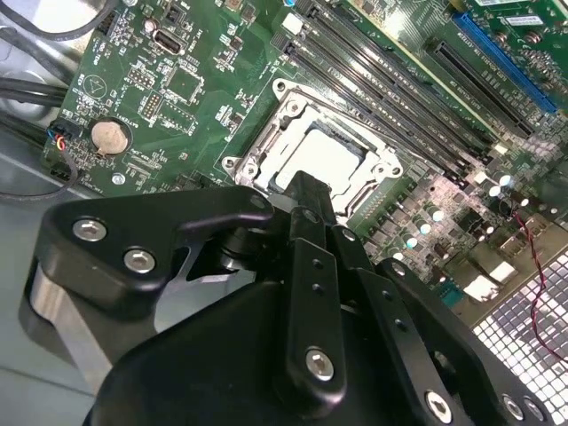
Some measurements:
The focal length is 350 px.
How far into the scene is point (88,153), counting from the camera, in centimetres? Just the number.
21.2

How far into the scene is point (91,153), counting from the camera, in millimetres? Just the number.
212

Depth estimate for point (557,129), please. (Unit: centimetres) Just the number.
23.2

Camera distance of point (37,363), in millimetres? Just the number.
124

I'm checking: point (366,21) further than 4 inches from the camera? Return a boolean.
true

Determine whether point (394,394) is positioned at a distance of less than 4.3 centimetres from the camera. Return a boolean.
false

